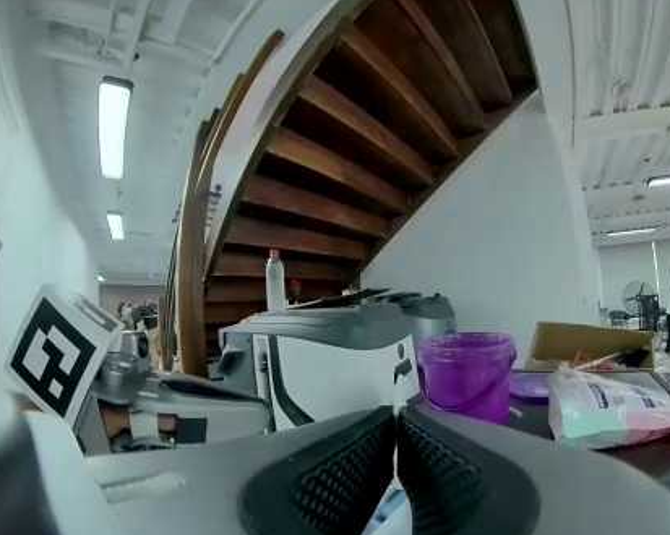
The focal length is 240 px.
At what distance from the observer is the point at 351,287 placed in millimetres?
2227

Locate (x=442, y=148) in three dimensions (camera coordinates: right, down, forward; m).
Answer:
(0.670, -0.811, 1.436)

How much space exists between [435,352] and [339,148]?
1.246 m

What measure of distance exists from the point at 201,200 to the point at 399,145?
4.123ft

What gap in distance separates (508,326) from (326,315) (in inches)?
52.51

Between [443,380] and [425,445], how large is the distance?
29.0 centimetres

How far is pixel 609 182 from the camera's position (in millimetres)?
1941

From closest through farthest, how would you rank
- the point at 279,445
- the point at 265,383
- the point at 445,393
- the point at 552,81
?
the point at 279,445
the point at 445,393
the point at 265,383
the point at 552,81

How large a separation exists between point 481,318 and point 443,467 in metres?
1.702

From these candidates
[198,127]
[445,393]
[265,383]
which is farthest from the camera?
[198,127]

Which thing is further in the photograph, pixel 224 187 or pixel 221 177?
pixel 221 177

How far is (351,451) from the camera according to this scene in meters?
0.069

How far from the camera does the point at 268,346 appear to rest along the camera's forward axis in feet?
2.354

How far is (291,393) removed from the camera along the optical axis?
65.4cm

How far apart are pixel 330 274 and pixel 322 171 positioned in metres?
1.025

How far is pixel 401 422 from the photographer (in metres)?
0.093

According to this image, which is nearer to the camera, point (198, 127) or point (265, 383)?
point (265, 383)

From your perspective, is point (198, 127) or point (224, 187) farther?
point (198, 127)

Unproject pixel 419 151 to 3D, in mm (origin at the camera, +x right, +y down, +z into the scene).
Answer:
(533, -795, 1504)

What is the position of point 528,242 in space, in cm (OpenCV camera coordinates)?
(122.0, -18.8, 125.2)

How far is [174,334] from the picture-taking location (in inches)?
61.15

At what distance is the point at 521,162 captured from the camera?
1.272 meters

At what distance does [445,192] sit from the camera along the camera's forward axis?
1.634m
